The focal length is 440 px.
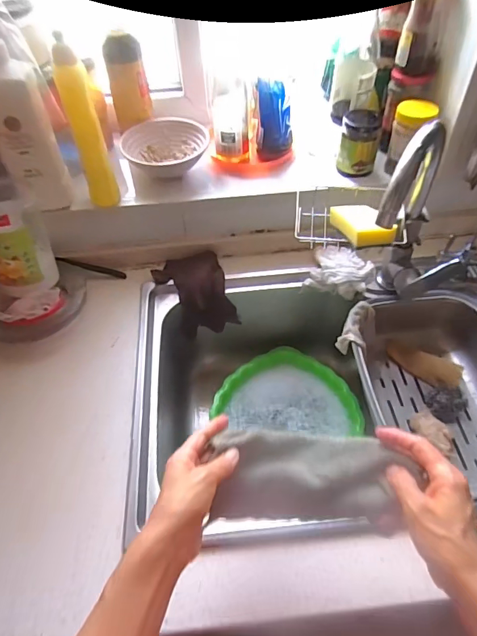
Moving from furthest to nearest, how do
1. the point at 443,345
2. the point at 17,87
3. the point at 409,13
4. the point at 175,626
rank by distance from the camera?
the point at 443,345
the point at 409,13
the point at 17,87
the point at 175,626

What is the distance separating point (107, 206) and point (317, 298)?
0.445m

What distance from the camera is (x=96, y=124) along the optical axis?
0.680 metres

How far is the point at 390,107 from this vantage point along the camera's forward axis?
77.0 centimetres

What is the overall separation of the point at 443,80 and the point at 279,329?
21.01 inches

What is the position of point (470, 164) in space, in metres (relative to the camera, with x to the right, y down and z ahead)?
(0.386, -0.254, 0.730)

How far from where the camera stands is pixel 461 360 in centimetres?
77.9

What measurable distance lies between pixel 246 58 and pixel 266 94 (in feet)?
0.491

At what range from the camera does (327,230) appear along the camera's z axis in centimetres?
74.5

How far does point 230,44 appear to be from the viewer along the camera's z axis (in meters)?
0.835

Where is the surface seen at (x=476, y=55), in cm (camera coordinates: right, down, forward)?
(34.1, -37.6, 62.9)

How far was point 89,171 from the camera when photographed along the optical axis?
0.723m

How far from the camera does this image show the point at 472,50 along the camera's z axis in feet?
2.090

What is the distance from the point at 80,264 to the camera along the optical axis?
782 millimetres

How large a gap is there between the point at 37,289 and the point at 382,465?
60.8 cm

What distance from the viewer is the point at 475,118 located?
2.224ft

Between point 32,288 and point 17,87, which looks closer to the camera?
point 17,87

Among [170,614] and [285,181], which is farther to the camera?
[285,181]

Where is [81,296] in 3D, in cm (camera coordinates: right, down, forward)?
(-28.0, -3.8, 78.3)

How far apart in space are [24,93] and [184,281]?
14.44 inches

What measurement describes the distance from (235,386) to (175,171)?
0.416 m

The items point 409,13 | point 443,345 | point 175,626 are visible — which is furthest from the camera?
point 443,345

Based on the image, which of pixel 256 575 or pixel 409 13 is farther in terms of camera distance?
pixel 409 13
